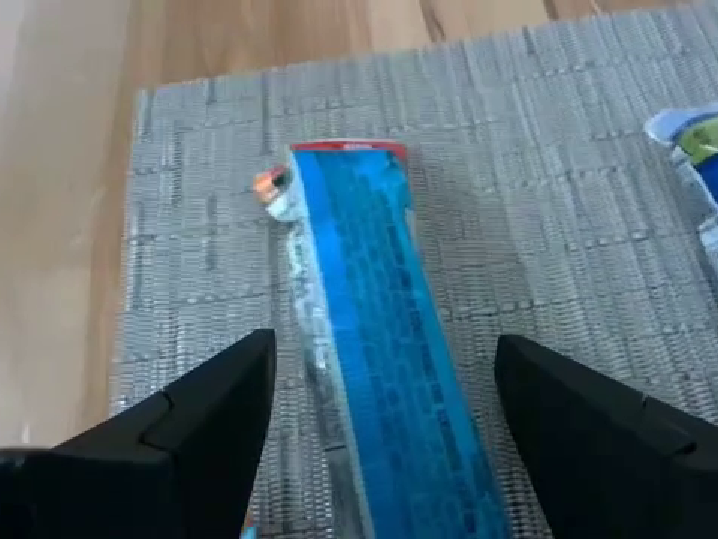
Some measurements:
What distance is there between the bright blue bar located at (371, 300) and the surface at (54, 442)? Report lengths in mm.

Just about 85 mm.

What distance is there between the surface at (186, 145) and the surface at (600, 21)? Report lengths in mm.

Just about 132 mm.

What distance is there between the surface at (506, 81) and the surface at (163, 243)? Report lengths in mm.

Just about 109 mm.

